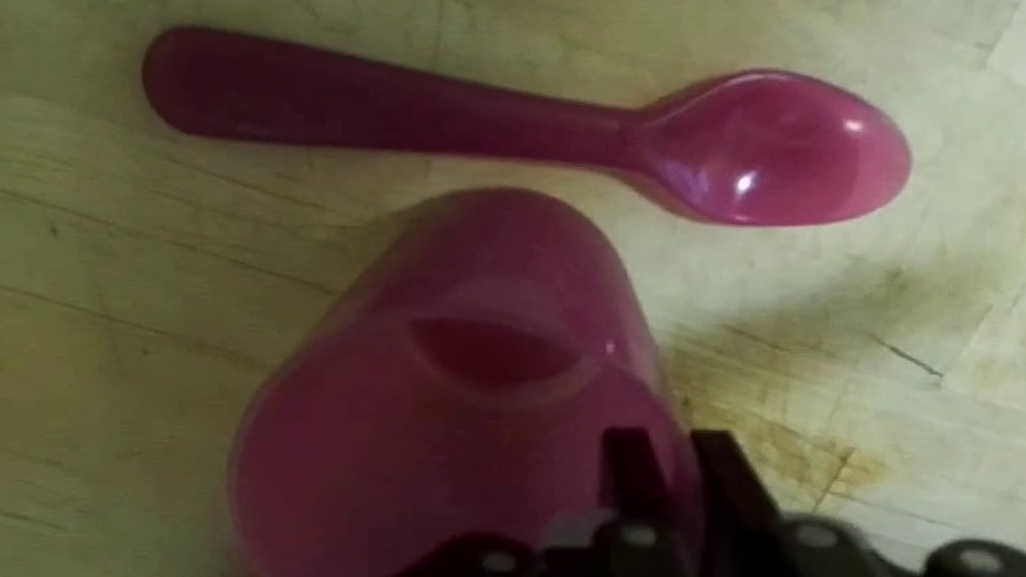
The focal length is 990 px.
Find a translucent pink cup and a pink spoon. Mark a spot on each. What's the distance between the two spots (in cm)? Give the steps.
Translucent pink cup: at (451, 441), depth ≈ 22.6 cm
Pink spoon: at (423, 106), depth ≈ 20.6 cm
Offset across the image ≈ 7.1 cm
Depth offset = 22.6 − 20.6 = 2.0 cm
Total distance = √(offset across the image² + depth offset²) = √(7.1² + 2.0²) = 7.4 cm
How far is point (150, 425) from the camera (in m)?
0.247
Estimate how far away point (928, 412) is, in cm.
25.1
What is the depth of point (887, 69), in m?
0.208
